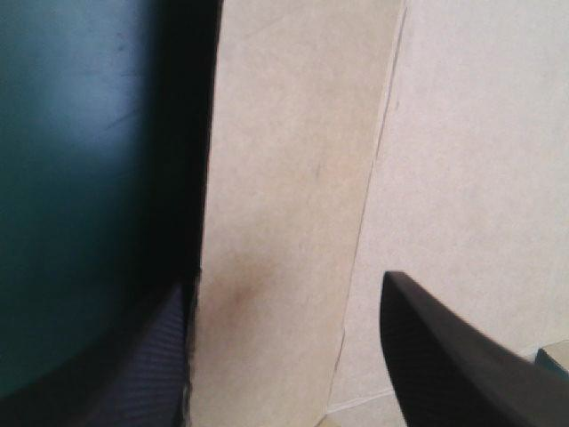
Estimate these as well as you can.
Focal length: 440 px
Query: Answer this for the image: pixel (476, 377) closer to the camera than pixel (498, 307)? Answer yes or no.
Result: yes
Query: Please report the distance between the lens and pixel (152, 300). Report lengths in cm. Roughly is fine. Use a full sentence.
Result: In this image, the depth of pixel (152, 300) is roughly 10 centimeters.
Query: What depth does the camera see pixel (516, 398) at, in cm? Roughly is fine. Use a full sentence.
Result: Pixel (516, 398) sits 6 centimeters from the camera.
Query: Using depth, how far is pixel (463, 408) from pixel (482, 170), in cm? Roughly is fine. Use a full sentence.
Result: The Euclidean distance from pixel (463, 408) to pixel (482, 170) measures 18 centimeters.
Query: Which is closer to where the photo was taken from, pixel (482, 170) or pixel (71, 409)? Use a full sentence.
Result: Between pixel (482, 170) and pixel (71, 409), the one closer to the camera is pixel (71, 409).
